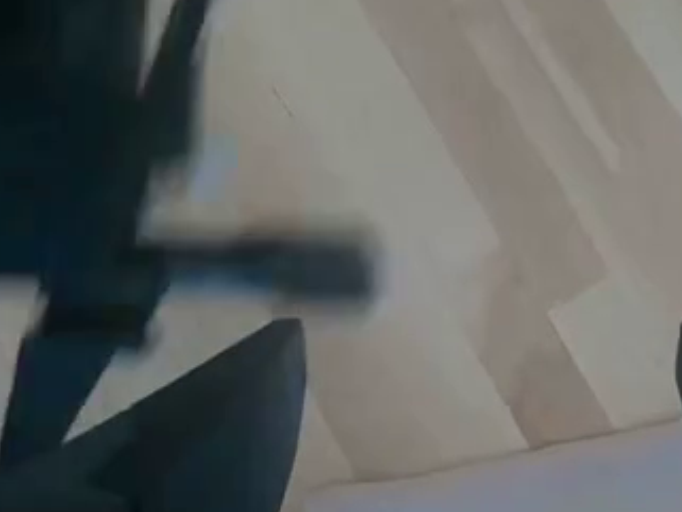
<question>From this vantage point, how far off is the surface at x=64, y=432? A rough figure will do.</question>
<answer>19 centimetres.</answer>
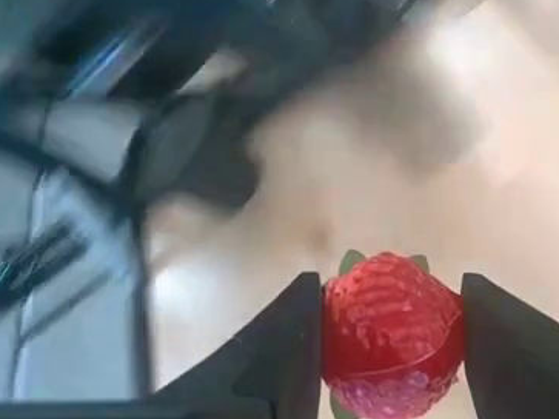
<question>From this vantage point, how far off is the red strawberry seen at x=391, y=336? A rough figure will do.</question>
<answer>9 centimetres.</answer>
